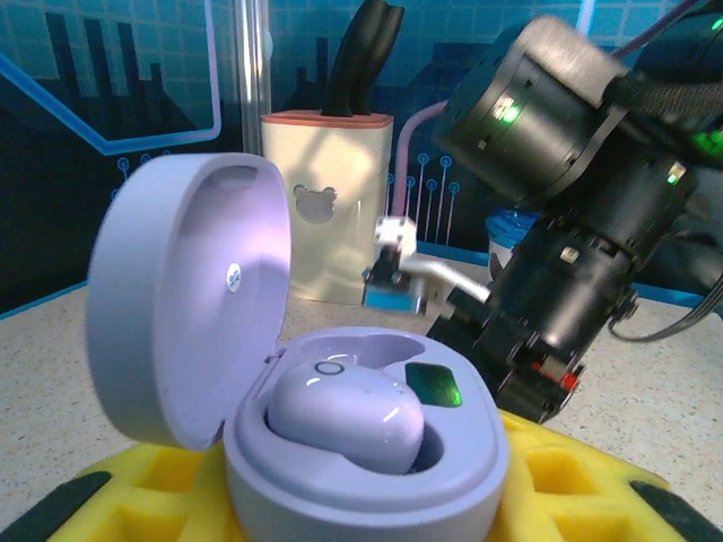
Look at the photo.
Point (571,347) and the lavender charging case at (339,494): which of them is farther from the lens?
Point (571,347)
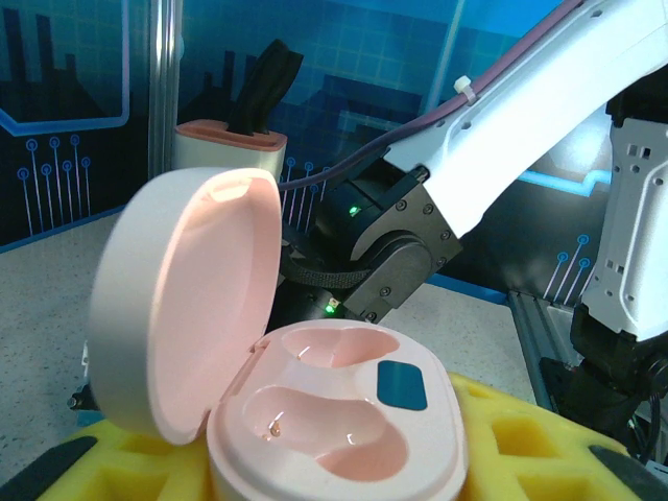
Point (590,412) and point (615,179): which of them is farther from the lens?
Point (590,412)
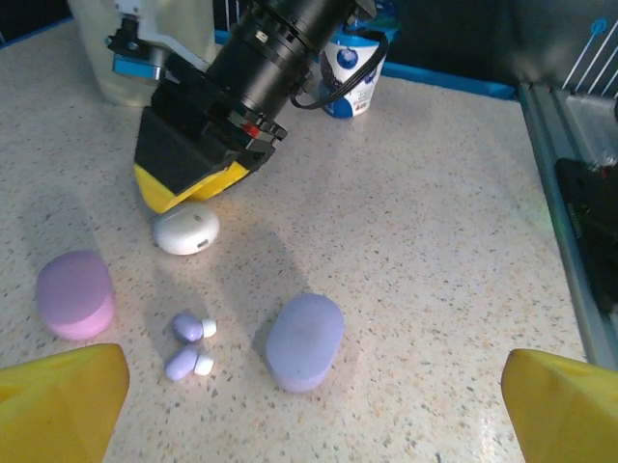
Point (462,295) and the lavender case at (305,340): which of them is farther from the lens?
Point (462,295)
